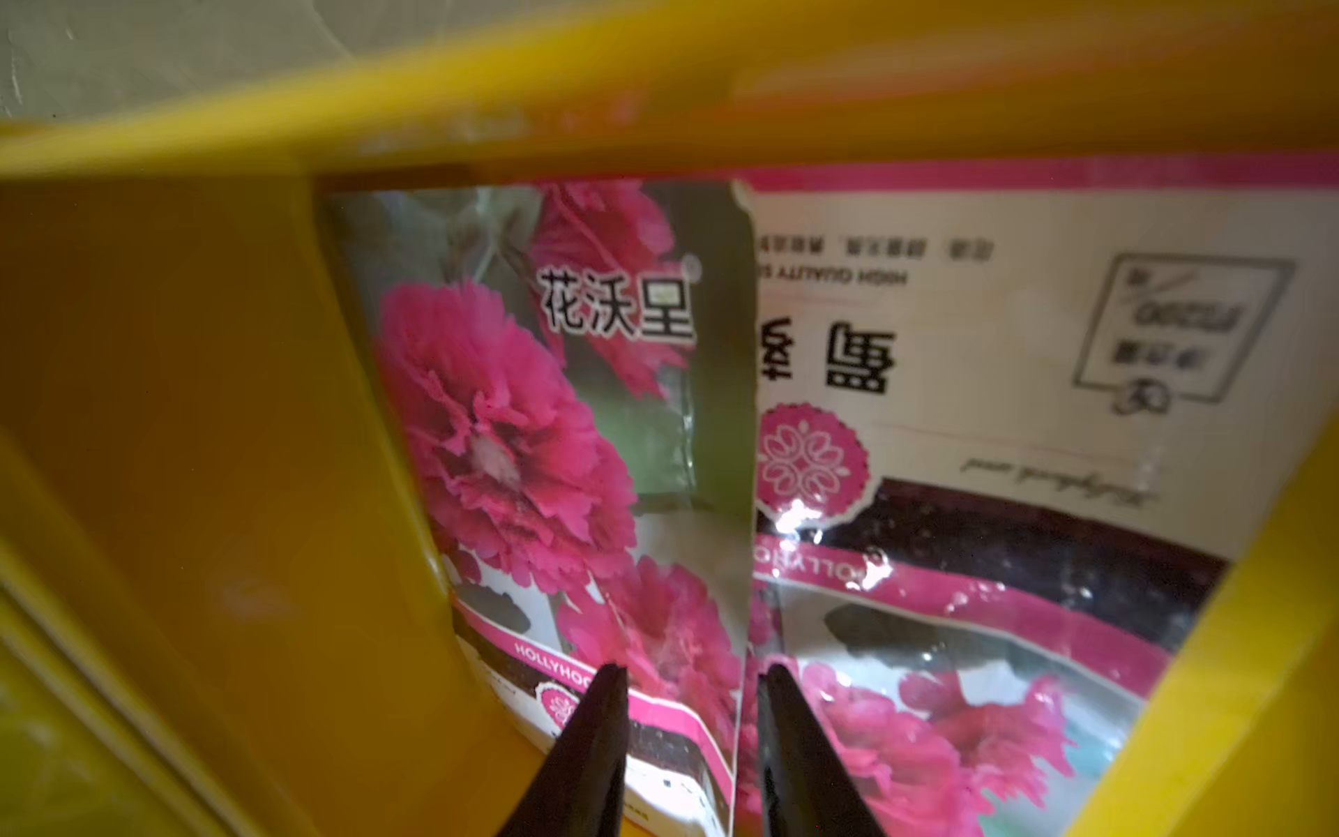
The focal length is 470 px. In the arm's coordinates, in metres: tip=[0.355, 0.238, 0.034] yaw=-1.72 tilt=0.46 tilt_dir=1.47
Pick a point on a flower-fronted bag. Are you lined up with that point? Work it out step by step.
Flower-fronted bag: pixel (508, 434)
Where the gripper would land: (704, 651)
Error right in the picture ≈ -0.045 m
Error up in the picture ≈ 0.041 m
Picture right, in the arm's axes = (cos(yaw), sin(yaw)) = (cos(-1.72), sin(-1.72)) = (-0.149, -0.989)
Picture up, in the arm's axes = (-sin(yaw), cos(yaw)) = (0.989, -0.149)
Move = error right * picture right + error up * picture up = -0.045 * (-0.149, -0.989) + 0.041 * (0.989, -0.149) = (0.047, 0.038) m
New position = tip + move = (0.355, 0.238) + (0.047, 0.038) = (0.402, 0.276) m
Distance to move = sqrt(0.047^2 + 0.038^2) = 0.060 m
Lined up (within 0.02 m)? 0.060 >= 0.02, so no
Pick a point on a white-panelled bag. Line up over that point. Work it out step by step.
White-panelled bag: pixel (978, 363)
Where the gripper would land: (704, 651)
Error right in the picture ≈ 0.036 m
Error up in the picture ≈ 0.064 m
Picture right, in the arm's axes = (cos(yaw), sin(yaw)) = (cos(-1.72), sin(-1.72)) = (-0.149, -0.989)
Picture up, in the arm's axes = (-sin(yaw), cos(yaw)) = (0.989, -0.149)
Move = error right * picture right + error up * picture up = 0.036 * (-0.149, -0.989) + 0.064 * (0.989, -0.149) = (0.058, -0.045) m
New position = tip + move = (0.355, 0.238) + (0.058, -0.045) = (0.413, 0.193) m
Distance to move = sqrt(0.058^2 + (-0.045)^2) = 0.073 m
Lined up to begin with (within 0.02 m)? 0.073 >= 0.02, so no
